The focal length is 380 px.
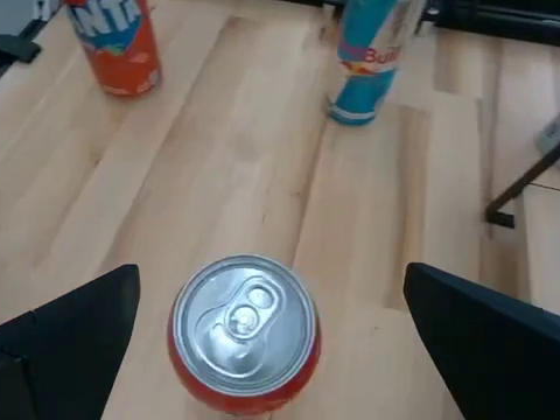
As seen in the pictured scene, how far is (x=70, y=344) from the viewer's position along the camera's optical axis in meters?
0.067

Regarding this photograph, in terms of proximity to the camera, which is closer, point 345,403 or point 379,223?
point 345,403

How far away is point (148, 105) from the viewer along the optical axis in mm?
357

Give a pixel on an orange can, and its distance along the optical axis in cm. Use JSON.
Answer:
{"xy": [116, 47], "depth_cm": 30.3}

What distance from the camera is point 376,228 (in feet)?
1.014

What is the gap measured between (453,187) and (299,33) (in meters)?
0.234

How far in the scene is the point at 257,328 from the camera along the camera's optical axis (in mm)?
142

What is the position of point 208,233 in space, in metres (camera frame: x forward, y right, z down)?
(0.294, -0.057, 0.019)

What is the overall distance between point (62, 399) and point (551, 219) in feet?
0.988

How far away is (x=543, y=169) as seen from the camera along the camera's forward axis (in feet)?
0.881

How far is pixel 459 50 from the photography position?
424 mm

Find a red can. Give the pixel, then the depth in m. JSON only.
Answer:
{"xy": [244, 336], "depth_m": 0.139}

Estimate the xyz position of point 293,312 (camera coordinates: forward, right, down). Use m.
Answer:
(0.148, 0.005, 0.040)

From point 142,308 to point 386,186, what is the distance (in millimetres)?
219

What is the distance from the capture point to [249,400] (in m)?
0.132

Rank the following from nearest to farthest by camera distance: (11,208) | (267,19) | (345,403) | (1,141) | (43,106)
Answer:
1. (345,403)
2. (11,208)
3. (1,141)
4. (43,106)
5. (267,19)

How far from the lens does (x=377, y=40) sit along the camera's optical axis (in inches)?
10.99

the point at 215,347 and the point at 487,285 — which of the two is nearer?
the point at 215,347

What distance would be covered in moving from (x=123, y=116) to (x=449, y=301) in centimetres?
33.8
